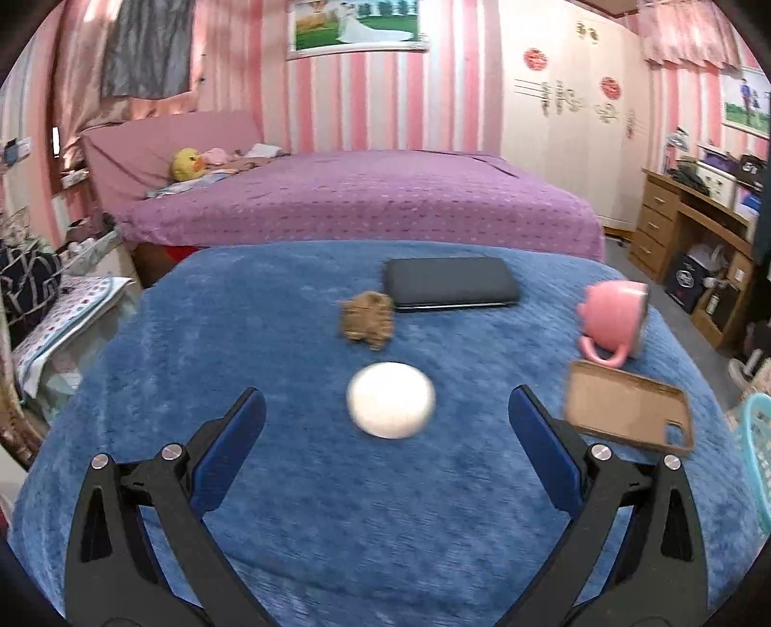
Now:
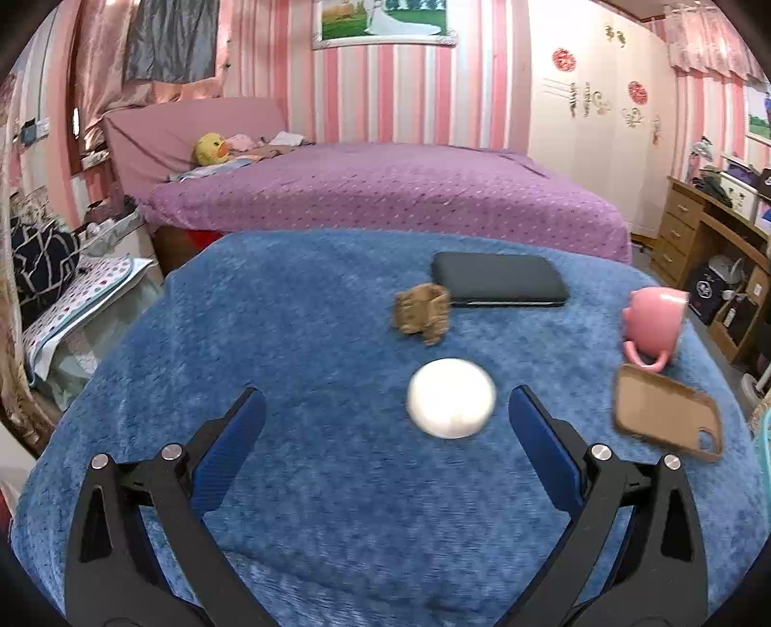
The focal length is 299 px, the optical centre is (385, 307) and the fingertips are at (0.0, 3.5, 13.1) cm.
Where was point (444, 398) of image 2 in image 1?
[383, 400]
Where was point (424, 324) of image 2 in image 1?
[367, 330]
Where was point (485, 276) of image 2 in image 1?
[433, 280]
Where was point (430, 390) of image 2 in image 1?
[368, 393]
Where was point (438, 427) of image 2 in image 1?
[377, 428]
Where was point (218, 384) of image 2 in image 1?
[183, 392]
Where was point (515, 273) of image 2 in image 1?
[465, 276]
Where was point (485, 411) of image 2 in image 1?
[423, 411]
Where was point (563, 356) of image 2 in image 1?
[512, 355]
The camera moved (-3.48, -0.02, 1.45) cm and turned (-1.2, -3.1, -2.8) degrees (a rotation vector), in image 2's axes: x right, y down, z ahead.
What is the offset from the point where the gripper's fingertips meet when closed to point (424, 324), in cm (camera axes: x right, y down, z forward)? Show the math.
Match in image 1: (367, 330)
Lens distortion: small
Corrected for the turn = (367, 330) rotated by (1.2, 3.1, 2.8) degrees = (382, 323)
Shift in x = 382 - 424 = -42 px
Pixels from centre = 382 - 385 = -3 px
Depth = (focal length * move right - pixels from centre * move ahead) / shift = (299 * (-3.48) - (-3) * 1.45) / (-42) = (-1040.52 - (-4.35)) / (-42) = -1036.17 / (-42) = 24.7 cm
Right of the camera = (x - centre x) * depth / focal length = (424 - 385) * 24.7 / 299 = 3.2 cm
Down from the camera = (y - centre y) * depth / focal length = (324 - 307) * 24.7 / 299 = 1.4 cm
From the fingertips = (right, down, depth) - fingertips = (3.2, 1.4, 24.7) - (0.0, 3.5, 13.1) = (3.2, -2.1, 11.6) cm
Between the fingers? no
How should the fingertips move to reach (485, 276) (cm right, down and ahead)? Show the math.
Match in image 1: (433, 280)
Lens distortion: too large to triangulate
Estimated depth ≈ 31.1 cm
Right of the camera ≈ 10.8 cm
Down from the camera ≈ -3.3 cm
From the fingertips = (right, down, depth) - fingertips = (10.8, -3.3, 31.1) - (0.0, 3.5, 13.1) = (10.8, -6.8, 18.0) cm
Between the fingers? no
